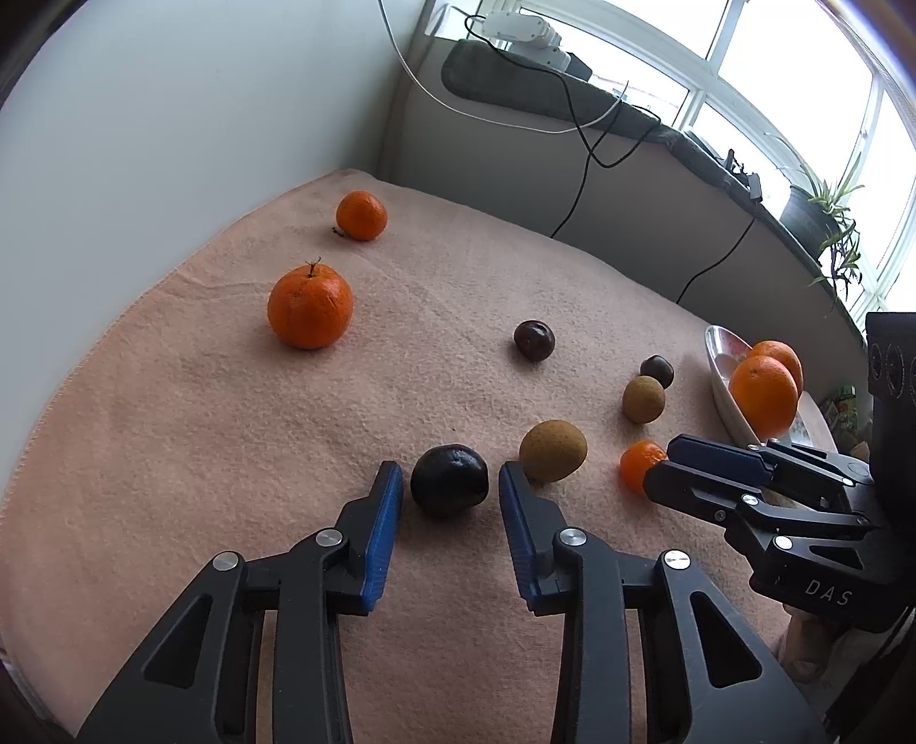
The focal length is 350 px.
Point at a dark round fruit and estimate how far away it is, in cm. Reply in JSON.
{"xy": [450, 481], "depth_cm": 10.8}
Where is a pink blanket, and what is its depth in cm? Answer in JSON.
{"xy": [195, 438], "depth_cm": 10.6}
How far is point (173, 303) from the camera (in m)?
0.138
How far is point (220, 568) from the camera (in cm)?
6.0
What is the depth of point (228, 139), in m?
0.140
